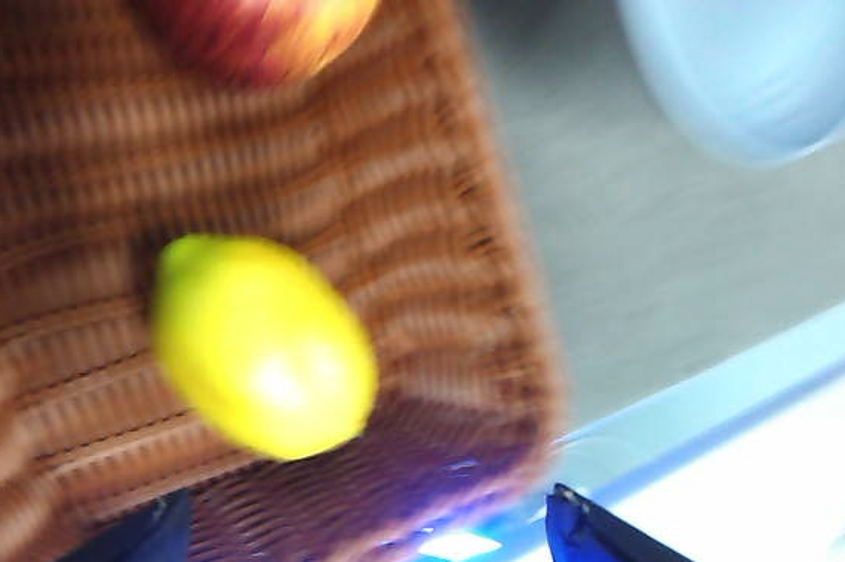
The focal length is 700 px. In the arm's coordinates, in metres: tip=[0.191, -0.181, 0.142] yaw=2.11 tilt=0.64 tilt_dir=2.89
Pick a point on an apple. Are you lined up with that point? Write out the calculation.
Apple: pixel (252, 42)
Going straight down, the gripper lands at: (201, 471)
Error right in the picture ≈ -0.003 m
Error up in the picture ≈ 0.126 m
Picture right, in the arm's axes = (cos(yaw), sin(yaw)) = (cos(2.11), sin(2.11)) = (-0.513, 0.858)
Picture up, in the arm's axes = (-sin(yaw), cos(yaw)) = (-0.858, -0.513)
Move = error right × picture right + error up × picture up = -0.003 × (-0.513, 0.858) + 0.126 × (-0.858, -0.513) = (-0.107, -0.067) m
Goal = tip + move = (0.191, -0.181) + (-0.107, -0.067) = (0.084, -0.248) m
Distance to move = √((-0.107)² + (-0.067)²) = 0.126 m
Lined up (within 0.02 m)? 0.126 ≥ 0.02, so no
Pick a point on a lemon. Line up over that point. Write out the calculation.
Lemon: pixel (261, 346)
Going straight down, the gripper lands at: (201, 471)
Error right in the picture ≈ 0.004 m
Error up in the picture ≈ 0.040 m
Picture right, in the arm's axes = (cos(yaw), sin(yaw)) = (cos(2.11), sin(2.11)) = (-0.513, 0.858)
Picture up, in the arm's axes = (-sin(yaw), cos(yaw)) = (-0.858, -0.513)
Move = error right × picture right + error up × picture up = 0.004 × (-0.513, 0.858) + 0.040 × (-0.858, -0.513) = (-0.036, -0.017) m
Goal = tip + move = (0.191, -0.181) + (-0.036, -0.017) = (0.155, -0.198) m
Distance to move = √((-0.036)² + (-0.017)²) = 0.040 m
Lined up already (within 0.02 m)? 0.040 ≥ 0.02, so no
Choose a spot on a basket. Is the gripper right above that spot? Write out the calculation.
Basket: pixel (46, 146)
Going straight down, the gripper lands at: (201, 471)
Error right in the picture ≈ -0.053 m
Error up in the picture ≈ 0.105 m
Picture right, in the arm's axes = (cos(yaw), sin(yaw)) = (cos(2.11), sin(2.11)) = (-0.513, 0.858)
Picture up, in the arm's axes = (-sin(yaw), cos(yaw)) = (-0.858, -0.513)
Move = error right × picture right + error up × picture up = -0.053 × (-0.513, 0.858) + 0.105 × (-0.858, -0.513) = (-0.063, -0.099) m
Goal = tip + move = (0.191, -0.181) + (-0.063, -0.099) = (0.128, -0.280) m
Distance to move = √((-0.063)² + (-0.099)²) = 0.117 m
Lined up (within 0.02 m)? 0.117 ≥ 0.02, so no
